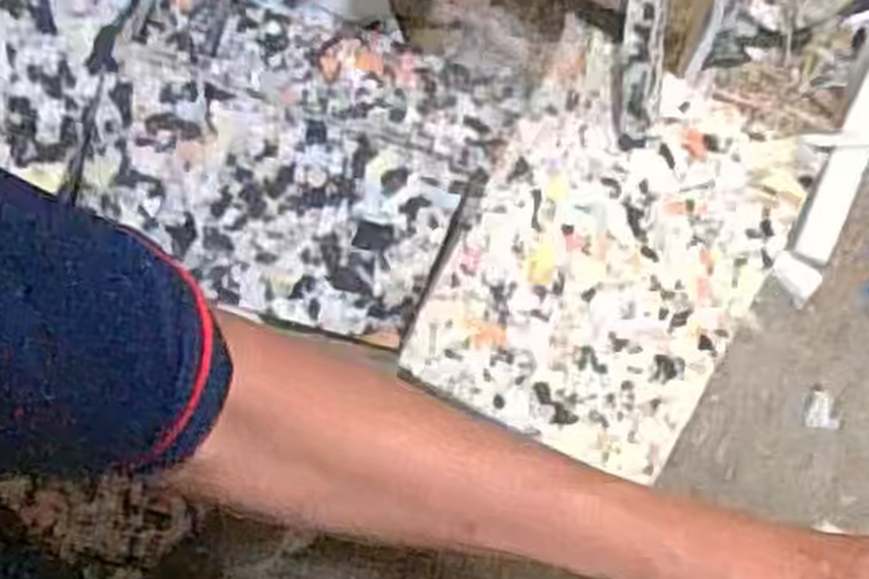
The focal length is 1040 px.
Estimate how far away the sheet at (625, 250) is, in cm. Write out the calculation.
Edges: (702, 86), (520, 432)
True size ≈ 29.7 cm
Size in pixels = √((702 − 520)² + (432 − 86)²) = 391 px
Depth = focal length × true size ÷ size in pixels = 1040 × 29.7 ÷ 391 = 79.0 cm
